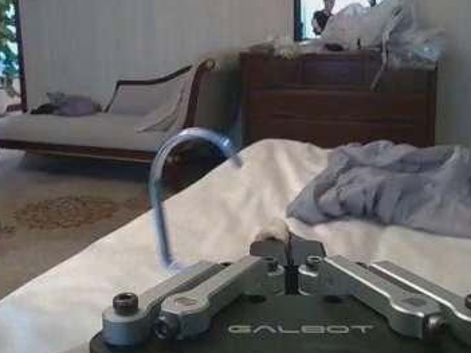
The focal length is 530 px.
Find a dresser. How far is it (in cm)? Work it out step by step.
Location: (314, 98)
Edges: (243, 96), (435, 101)
Apparent span = sqrt((435 - 243)**2 + (101 - 96)**2) = 192 px
Physical span ~ 113.2 cm
Depth = focal length * physical span / apparent span = 530 * 113.2 / 192 = 312.5 cm
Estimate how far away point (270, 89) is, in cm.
321.3
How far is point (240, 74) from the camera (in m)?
3.491
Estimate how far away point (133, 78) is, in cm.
410.2
